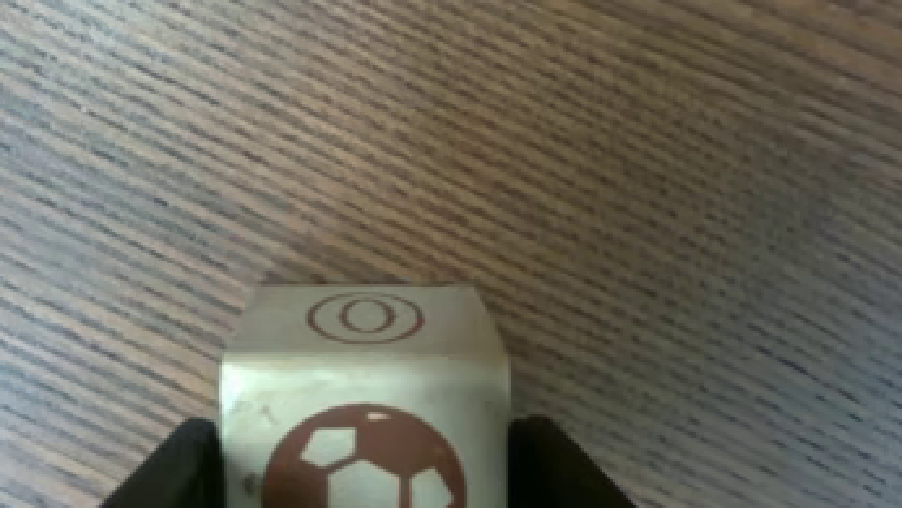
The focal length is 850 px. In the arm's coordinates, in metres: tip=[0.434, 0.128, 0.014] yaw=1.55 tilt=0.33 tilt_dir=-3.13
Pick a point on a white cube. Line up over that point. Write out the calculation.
White cube: pixel (366, 366)
Going straight down, the gripper lands at: (363, 463)
Error right in the image ≈ 0.001 m
Error up in the image ≈ 0.014 m
Image right, in the arm's axes = (cos(yaw), sin(yaw)) = (cos(1.55), sin(1.55)) = (0.021, 1.000)
Image up, in the arm's axes = (-sin(yaw), cos(yaw)) = (-1.000, 0.021)
Move = error right · image right + error up · image up = 0.001 · (0.021, 1.000) + 0.014 · (-1.000, 0.021) = (-0.014, 0.001) m
Target = tip + move = (0.434, 0.128) + (-0.014, 0.001) = (0.420, 0.129) m
Length of the move = √((-0.014)² + 0.001²) = 0.014 m
Lined up already (within 0.02 m)? 0.014 < 0.02, so yes
